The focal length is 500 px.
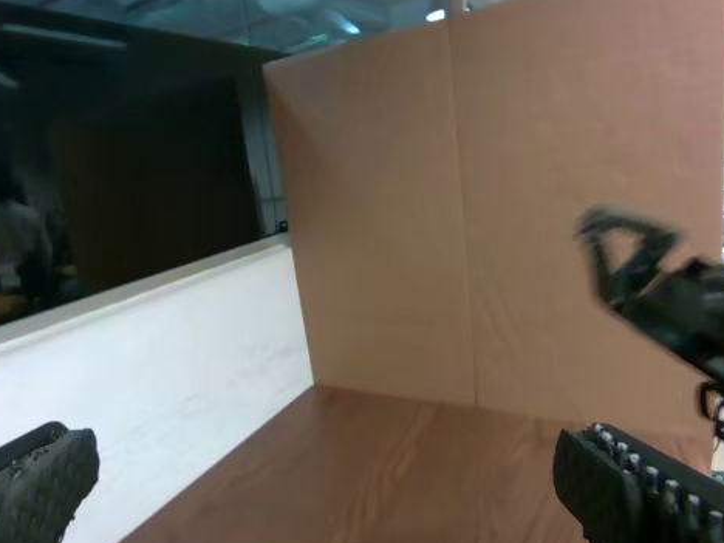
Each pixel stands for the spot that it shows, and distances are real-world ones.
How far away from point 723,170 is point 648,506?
0.889 meters

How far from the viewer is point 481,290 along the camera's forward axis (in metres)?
1.007

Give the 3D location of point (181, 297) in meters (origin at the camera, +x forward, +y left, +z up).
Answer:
(0.883, 0.325, -0.047)

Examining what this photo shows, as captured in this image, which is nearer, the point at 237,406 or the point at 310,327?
the point at 237,406

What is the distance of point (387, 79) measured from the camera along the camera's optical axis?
97.0 centimetres

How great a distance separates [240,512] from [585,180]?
0.801 metres

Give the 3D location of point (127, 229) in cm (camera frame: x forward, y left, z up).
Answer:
(85.0, 41.0, 7.3)

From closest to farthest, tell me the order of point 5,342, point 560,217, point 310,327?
point 5,342
point 560,217
point 310,327

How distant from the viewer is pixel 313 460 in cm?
94.3

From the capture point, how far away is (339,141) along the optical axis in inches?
41.29

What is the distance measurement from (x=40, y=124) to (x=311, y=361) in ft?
2.556

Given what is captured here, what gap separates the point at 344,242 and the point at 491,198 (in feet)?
1.086

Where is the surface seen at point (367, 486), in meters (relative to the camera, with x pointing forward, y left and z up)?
(0.855, -0.008, -0.367)

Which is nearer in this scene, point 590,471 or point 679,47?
point 590,471

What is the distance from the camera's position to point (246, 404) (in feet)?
3.419

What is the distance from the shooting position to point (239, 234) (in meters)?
1.103

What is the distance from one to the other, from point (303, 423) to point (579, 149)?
756 mm

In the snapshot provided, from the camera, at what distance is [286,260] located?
1.175 m

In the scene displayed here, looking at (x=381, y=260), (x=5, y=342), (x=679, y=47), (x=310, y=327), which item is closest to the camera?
(x=5, y=342)

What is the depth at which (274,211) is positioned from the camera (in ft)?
3.943

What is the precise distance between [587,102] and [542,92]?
0.240 feet

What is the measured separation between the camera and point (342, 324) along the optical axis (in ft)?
3.868

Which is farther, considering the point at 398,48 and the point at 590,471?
the point at 398,48
